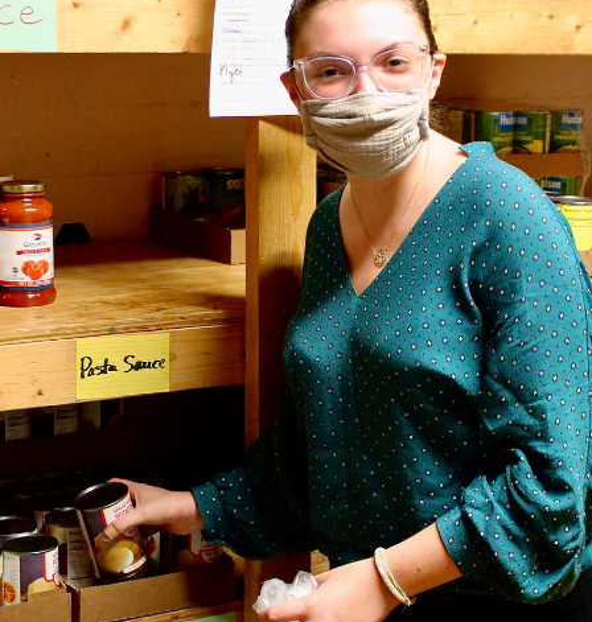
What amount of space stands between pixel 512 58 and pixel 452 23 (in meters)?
0.85

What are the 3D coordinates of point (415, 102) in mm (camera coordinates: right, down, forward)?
(123, -215, 1020)

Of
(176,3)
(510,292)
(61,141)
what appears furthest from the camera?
(61,141)

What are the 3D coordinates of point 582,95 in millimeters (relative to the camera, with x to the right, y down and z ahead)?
(645, -486, 2219)

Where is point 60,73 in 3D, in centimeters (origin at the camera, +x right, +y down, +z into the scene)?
(-42, -42, 177)

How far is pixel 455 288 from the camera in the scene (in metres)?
1.03

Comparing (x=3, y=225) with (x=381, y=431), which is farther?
(x=3, y=225)

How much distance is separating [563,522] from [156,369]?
567mm

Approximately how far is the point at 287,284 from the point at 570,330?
479 millimetres

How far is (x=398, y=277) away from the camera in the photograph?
42.1 inches

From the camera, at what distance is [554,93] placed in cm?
219

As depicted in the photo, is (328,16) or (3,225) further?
(3,225)

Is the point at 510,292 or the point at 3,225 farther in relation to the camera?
the point at 3,225

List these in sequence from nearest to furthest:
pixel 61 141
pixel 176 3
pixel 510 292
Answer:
pixel 510 292, pixel 176 3, pixel 61 141

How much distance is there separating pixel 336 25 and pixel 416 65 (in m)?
0.09

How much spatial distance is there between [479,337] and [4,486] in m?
0.84

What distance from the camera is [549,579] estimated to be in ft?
3.31

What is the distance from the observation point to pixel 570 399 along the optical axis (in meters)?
0.97

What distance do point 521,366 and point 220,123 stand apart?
111 centimetres

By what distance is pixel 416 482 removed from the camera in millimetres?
1076

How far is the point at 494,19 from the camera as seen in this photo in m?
1.36

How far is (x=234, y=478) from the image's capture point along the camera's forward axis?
133cm

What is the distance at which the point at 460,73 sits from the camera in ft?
6.86
